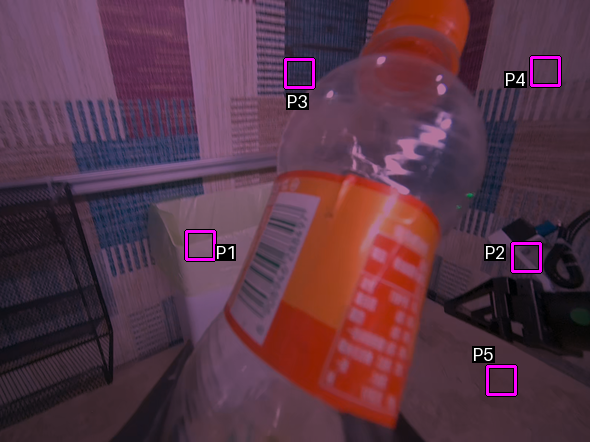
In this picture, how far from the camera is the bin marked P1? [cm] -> The distance between the lens and the bin marked P1 is 30.8 centimetres.
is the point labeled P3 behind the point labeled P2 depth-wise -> Yes.
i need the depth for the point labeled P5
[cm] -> Measured from the camera, the point labeled P5 is 53.0 centimetres away.
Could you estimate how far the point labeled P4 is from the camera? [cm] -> The camera sees the point labeled P4 at a depth of 51.0 centimetres.
